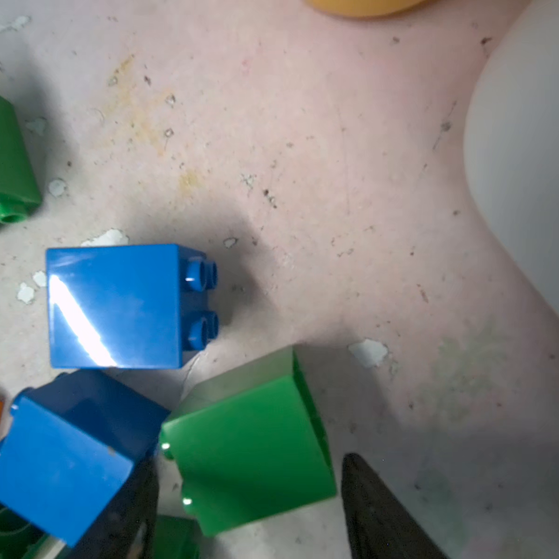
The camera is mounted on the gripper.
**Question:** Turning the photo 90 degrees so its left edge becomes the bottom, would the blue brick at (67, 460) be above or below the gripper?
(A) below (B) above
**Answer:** A

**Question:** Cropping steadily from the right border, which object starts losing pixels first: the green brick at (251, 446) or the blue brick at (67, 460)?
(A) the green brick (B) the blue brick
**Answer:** A

